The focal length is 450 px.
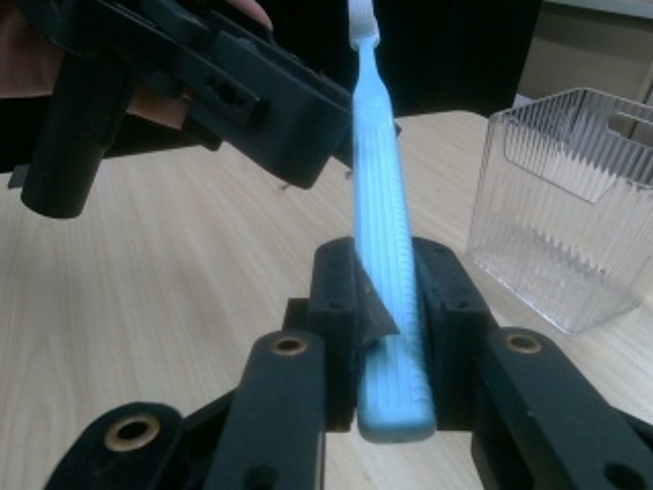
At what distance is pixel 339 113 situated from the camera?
0.113 m

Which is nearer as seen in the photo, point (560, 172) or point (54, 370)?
point (54, 370)

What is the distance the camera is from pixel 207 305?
0.910 ft

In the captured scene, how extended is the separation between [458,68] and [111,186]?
3.219ft

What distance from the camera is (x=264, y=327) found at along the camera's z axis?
0.862 ft

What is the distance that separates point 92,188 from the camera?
1.285 ft

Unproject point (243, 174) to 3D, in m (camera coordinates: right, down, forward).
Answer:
(-0.078, -0.067, 0.425)

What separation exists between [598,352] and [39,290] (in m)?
0.344

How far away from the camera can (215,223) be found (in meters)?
0.352

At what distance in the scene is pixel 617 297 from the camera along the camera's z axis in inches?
10.24

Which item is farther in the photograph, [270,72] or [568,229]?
[568,229]

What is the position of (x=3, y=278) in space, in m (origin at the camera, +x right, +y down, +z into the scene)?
(-0.208, 0.022, 0.291)

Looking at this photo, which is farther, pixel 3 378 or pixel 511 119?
pixel 511 119

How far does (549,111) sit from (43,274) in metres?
0.356

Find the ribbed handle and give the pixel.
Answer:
(386, 297)

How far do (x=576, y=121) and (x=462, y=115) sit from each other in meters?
0.301

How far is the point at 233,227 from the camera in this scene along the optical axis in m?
0.348

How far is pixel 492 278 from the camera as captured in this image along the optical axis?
0.308 meters
